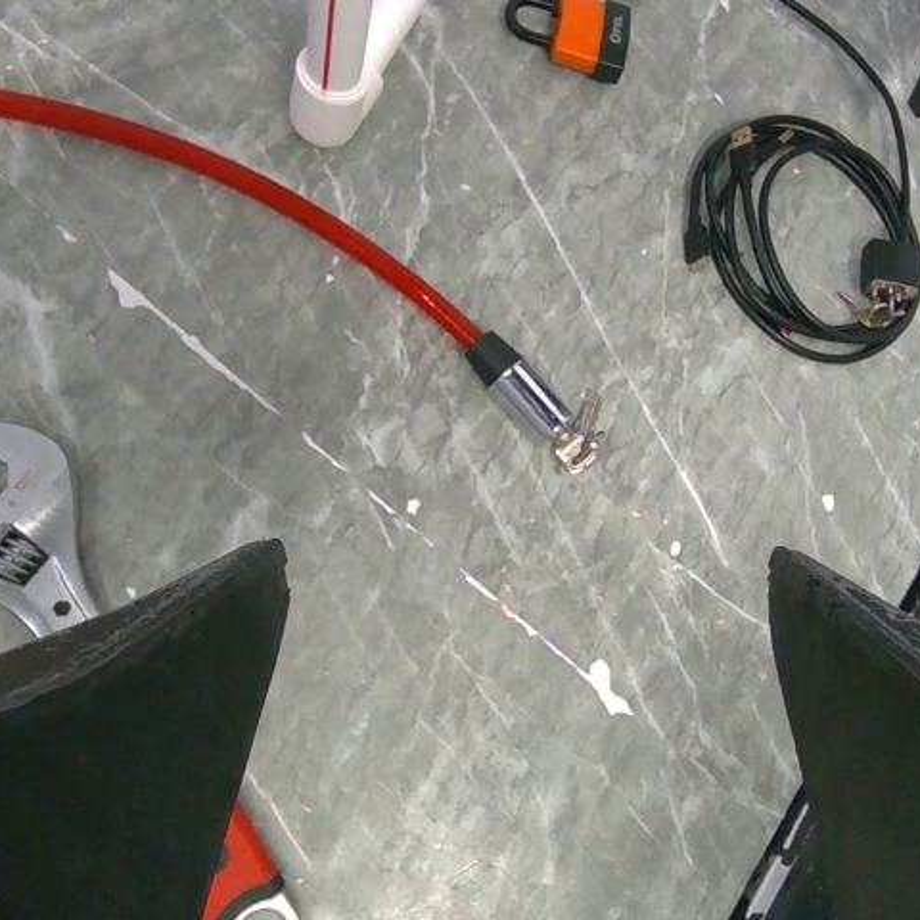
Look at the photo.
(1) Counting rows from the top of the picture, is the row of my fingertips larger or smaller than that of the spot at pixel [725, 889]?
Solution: The row number is smaller for the fingertips.
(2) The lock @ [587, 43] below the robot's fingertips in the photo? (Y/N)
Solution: N.
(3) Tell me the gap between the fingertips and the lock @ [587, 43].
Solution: 41.9 centimeters.
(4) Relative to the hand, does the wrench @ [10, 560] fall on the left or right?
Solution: Pretty sure it's left.
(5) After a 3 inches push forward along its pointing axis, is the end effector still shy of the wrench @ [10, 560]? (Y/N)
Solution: Y
